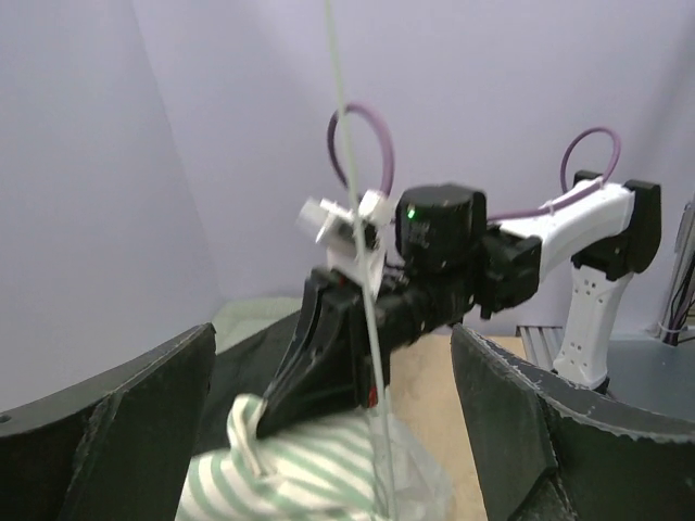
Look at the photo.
**Estimate the camera's range to the point at (x=209, y=495). Reply in plain English.**
The range from the camera to the point at (x=209, y=495) is 27.1 centimeters.

**Find the depth of the point at (x=242, y=199). Reply in plain English.**
The distance between the camera and the point at (x=242, y=199) comes out to 96.8 centimeters.

**Could you tell me how far apart the point at (x=223, y=234) and the point at (x=242, y=199) really are? Reply in plain English.**
distance from the point at (x=223, y=234) to the point at (x=242, y=199) is roughly 11.6 centimeters

**Need depth of the point at (x=636, y=99) from the camera. Reply in plain English.**
The camera is separated from the point at (x=636, y=99) by 72.3 centimeters.

**What's the camera depth reading for the point at (x=143, y=477)? Reply in plain English.**
From the lens, the point at (x=143, y=477) is about 9.7 centimeters away.

**In this picture, how far from the camera is the point at (x=552, y=468)? Reply in plain English.**
The point at (x=552, y=468) appears at a camera distance of 7.5 centimeters.

**Check whether the distance from the camera to the point at (x=223, y=234) is below 200 centimeters. (Y/N)**
Y

**Find the distance between the point at (x=280, y=263) and the point at (x=209, y=495). Reply in plain English.**
The point at (x=280, y=263) and the point at (x=209, y=495) are 78.6 centimeters apart.

